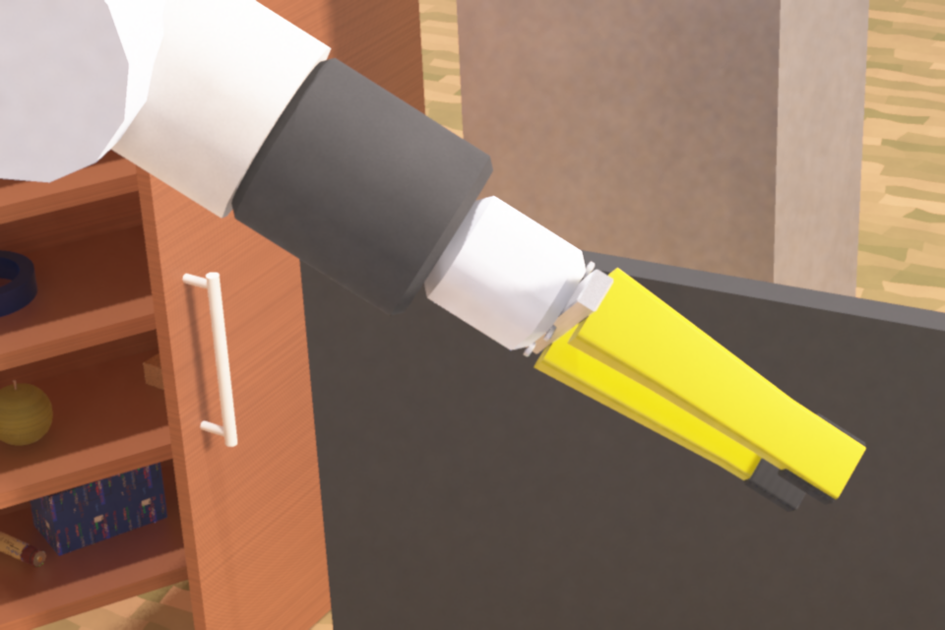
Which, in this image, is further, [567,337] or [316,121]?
[567,337]

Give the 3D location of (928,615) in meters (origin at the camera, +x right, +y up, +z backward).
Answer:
(0.264, -0.174, -1.270)

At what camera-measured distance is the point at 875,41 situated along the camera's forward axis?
3.472 m

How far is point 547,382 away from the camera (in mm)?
1313

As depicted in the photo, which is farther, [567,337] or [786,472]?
[567,337]

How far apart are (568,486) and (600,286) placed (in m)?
0.757

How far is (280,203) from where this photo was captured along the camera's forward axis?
0.612 metres

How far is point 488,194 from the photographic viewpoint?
1.916 meters

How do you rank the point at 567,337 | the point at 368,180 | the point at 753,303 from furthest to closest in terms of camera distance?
the point at 753,303, the point at 567,337, the point at 368,180

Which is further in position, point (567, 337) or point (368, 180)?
point (567, 337)

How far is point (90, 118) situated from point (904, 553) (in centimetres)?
77.2

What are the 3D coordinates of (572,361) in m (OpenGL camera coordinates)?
(0.030, -0.014, -0.656)

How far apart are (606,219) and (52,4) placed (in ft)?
4.301

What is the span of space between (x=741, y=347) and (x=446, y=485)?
0.238m

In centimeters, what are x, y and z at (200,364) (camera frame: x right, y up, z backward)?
(-23.7, -4.3, -191.8)

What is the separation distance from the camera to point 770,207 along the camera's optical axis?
1800 mm

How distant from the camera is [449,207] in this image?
0.609 m

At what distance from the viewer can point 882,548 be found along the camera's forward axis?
1.262 metres

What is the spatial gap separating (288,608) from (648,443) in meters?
0.904

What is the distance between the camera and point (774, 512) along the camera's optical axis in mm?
1284

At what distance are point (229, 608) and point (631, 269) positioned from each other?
0.898 m

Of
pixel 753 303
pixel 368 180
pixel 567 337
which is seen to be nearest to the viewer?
pixel 368 180

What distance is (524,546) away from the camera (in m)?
1.379
